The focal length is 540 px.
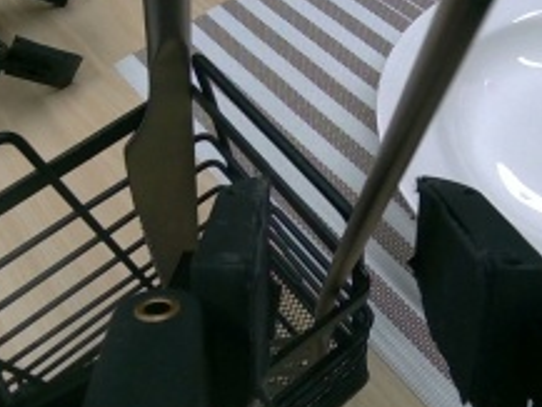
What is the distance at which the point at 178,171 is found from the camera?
0.16 m

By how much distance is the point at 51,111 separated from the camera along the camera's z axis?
1.099 feet

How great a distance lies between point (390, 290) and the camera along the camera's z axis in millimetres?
250

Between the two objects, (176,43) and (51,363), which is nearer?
(176,43)

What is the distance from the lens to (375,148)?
0.29 metres

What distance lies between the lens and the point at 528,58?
294 mm

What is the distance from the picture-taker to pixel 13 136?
13.0 centimetres

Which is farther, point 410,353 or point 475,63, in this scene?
point 475,63

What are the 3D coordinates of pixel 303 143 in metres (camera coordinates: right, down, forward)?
(0.018, -0.033, 0.299)

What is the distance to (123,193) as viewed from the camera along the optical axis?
0.30m

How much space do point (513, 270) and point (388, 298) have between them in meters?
0.18

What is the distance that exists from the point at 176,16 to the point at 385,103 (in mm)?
153

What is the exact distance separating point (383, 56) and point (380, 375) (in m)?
0.19

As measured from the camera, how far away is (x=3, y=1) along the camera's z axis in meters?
0.40

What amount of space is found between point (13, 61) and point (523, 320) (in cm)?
31.3

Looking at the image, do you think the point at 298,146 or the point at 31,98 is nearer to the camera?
the point at 298,146

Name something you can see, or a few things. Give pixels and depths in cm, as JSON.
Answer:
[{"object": "silver metal table knife", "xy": [166, 73], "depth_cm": 14.2}]

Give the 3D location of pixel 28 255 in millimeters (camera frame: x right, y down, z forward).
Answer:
(-123, 27, 284)
